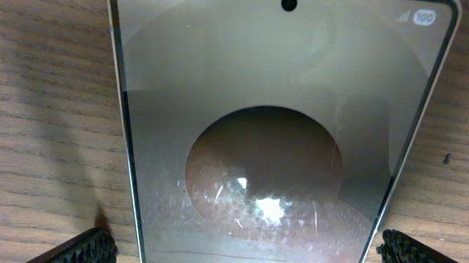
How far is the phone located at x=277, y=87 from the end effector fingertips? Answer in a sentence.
The gap between the jaw tips and the phone located at x=277, y=87 is about 56 millimeters.

